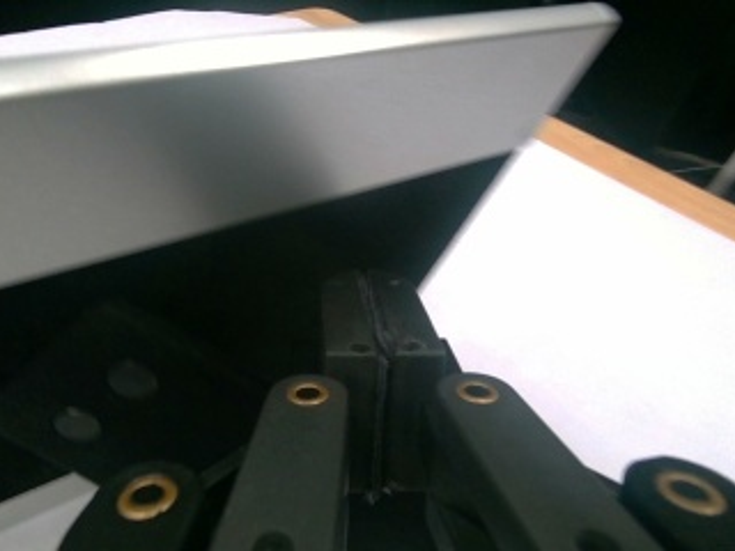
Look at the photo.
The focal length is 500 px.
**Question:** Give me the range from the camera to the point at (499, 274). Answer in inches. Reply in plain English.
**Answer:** In camera coordinates, the point at (499, 274) has a depth of 10.7 inches.

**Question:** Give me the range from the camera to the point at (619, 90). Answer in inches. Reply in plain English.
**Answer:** In camera coordinates, the point at (619, 90) has a depth of 58.0 inches.

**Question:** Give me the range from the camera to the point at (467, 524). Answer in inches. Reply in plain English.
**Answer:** In camera coordinates, the point at (467, 524) has a depth of 2.6 inches.

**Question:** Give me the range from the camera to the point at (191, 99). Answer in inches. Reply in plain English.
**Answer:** In camera coordinates, the point at (191, 99) has a depth of 3.1 inches.

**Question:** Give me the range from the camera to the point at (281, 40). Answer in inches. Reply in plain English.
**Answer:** In camera coordinates, the point at (281, 40) has a depth of 3.3 inches.

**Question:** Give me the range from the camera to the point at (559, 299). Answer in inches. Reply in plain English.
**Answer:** In camera coordinates, the point at (559, 299) has a depth of 10.5 inches.

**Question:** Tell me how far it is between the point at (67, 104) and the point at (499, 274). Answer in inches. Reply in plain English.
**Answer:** From the point at (67, 104) to the point at (499, 274) it is 9.2 inches.

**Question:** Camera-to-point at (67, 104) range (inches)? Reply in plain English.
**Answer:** Measured from the camera, the point at (67, 104) is 2.7 inches away.

